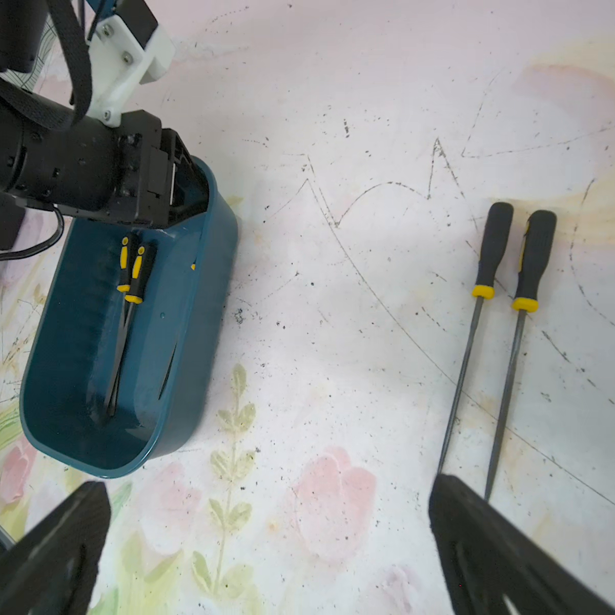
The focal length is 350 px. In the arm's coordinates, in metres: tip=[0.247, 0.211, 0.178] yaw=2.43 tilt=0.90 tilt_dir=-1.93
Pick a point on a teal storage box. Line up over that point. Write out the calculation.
Teal storage box: at (138, 434)
Going straight down, the gripper lands at: (361, 464)
Gap right in the picture ≈ -0.198 m
Gap up in the picture ≈ 0.018 m
Picture right, in the arm's axes = (cos(yaw), sin(yaw)) = (cos(2.43), sin(2.43)) = (-0.757, 0.653)
Picture up, in the arm's axes = (-sin(yaw), cos(yaw)) = (-0.653, -0.757)
Move = gap right * picture right + gap up * picture up = -0.198 * (-0.757, 0.653) + 0.018 * (-0.653, -0.757) = (0.138, -0.143) m
Target = tip + move = (0.247, 0.211) + (0.138, -0.143) = (0.385, 0.068) m
Distance to move = sqrt(0.138^2 + (-0.143)^2) = 0.199 m
Lined up before the move (within 0.02 m)? 0.199 >= 0.02, so no
